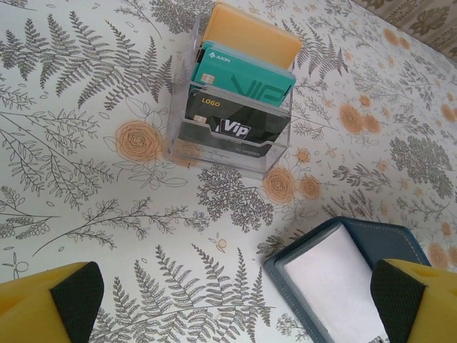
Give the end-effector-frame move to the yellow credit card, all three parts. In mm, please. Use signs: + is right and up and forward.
[+15, +72, +207]

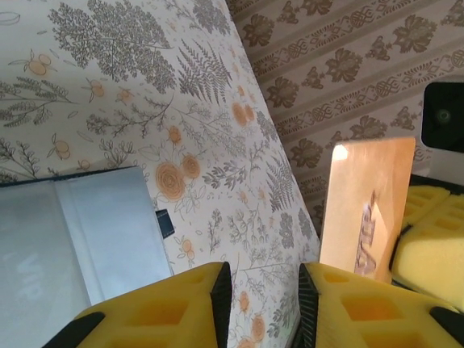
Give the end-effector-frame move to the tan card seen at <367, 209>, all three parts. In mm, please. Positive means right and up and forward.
[+34, +11, +18]

